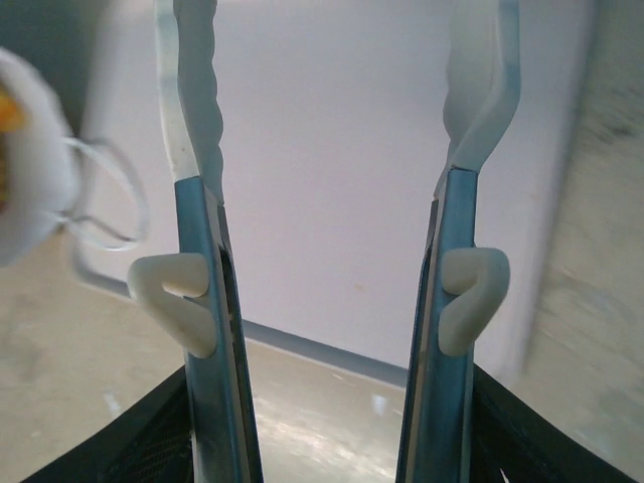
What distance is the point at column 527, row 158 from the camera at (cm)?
Looks like 23.6 centimetres.
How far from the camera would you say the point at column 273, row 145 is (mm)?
Maybe 301 millimetres.
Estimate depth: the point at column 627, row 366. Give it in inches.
It's roughly 8.4 inches from the lens.
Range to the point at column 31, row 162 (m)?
Depth: 0.393 metres.
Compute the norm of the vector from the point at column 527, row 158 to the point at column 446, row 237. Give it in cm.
roughly 18.6 centimetres
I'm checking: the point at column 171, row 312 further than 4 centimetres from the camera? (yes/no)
Yes.
